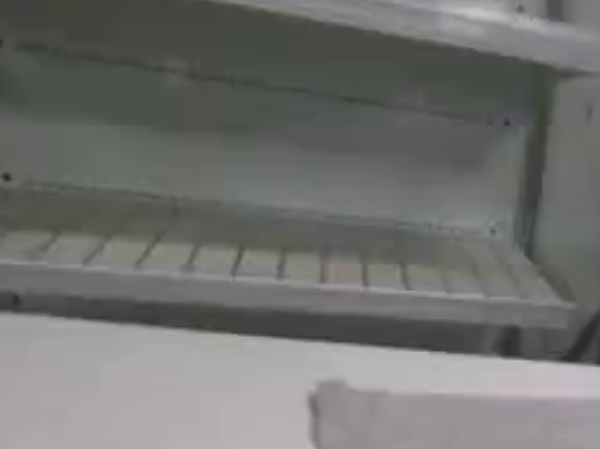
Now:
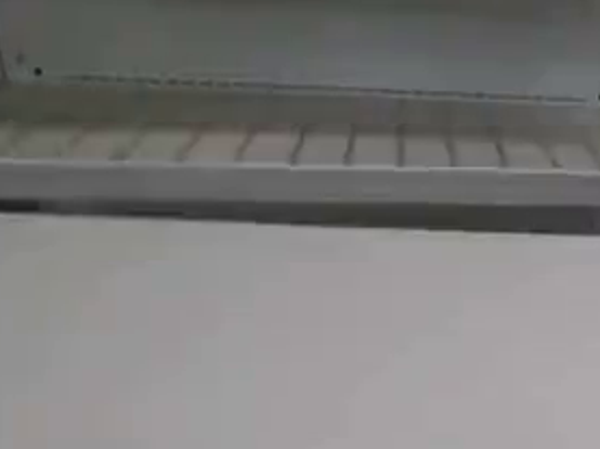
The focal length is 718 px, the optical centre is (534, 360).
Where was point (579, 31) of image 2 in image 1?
[475, 180]
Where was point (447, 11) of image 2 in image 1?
[368, 157]
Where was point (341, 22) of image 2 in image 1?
[278, 158]
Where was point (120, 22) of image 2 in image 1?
[86, 142]
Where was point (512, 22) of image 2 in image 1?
[420, 169]
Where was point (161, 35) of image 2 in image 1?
[121, 155]
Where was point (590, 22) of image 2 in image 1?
[484, 174]
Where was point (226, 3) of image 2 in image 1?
[182, 135]
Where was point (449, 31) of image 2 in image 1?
[368, 171]
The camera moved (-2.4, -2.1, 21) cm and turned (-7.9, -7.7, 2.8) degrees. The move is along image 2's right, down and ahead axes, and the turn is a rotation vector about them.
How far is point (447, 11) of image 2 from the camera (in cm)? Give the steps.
Match in image 1: (368, 157)
Lens distortion: small
With the camera's turn undone = (368, 157) rotated by (7.9, 7.7, -2.8) degrees = (449, 58)
Disparity in y = 58 - 11 = 47 px
Pixels from centre = 58 - 360 = -302 px
Depth = (focal length × move down - pixels from centre × move ahead) / disparity = (718 × (-2.1) - (-302) × 21) / 47 = (-1507.8 - (-6342)) / 47 = 4834.2 / 47 = 102.9 cm
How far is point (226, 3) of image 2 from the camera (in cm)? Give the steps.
Match in image 1: (182, 135)
Lens distortion: small
With the camera's turn undone = (182, 135) rotated by (7.9, 7.7, -2.8) degrees = (268, 53)
Disparity in y = 53 - 3 = 50 px
Pixels from centre = 53 - 360 = -307 px
Depth = (focal length × move down - pixels from centre × move ahead) / disparity = (718 × (-2.1) - (-307) × 21) / 50 = (-1507.8 - (-6447)) / 50 = 4939.2 / 50 = 98.8 cm
